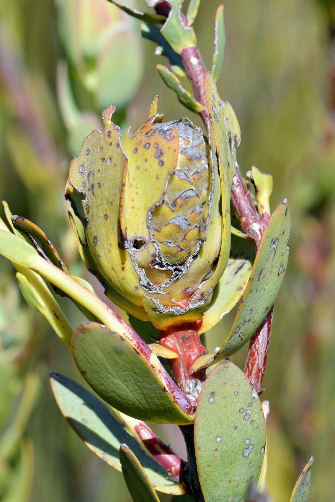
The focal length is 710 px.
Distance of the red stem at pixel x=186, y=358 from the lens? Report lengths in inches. 5.5 inches.
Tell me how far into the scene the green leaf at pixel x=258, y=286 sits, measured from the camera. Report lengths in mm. I'd say 129 millimetres.
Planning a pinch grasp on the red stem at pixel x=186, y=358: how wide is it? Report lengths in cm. Around 0.7 centimetres across.
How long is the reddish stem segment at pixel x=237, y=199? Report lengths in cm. I'd say 7.9 centimetres.
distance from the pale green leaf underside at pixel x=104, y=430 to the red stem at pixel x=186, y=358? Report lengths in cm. About 2.8 centimetres.
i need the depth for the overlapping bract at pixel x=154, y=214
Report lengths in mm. I'd estimate 130 millimetres.
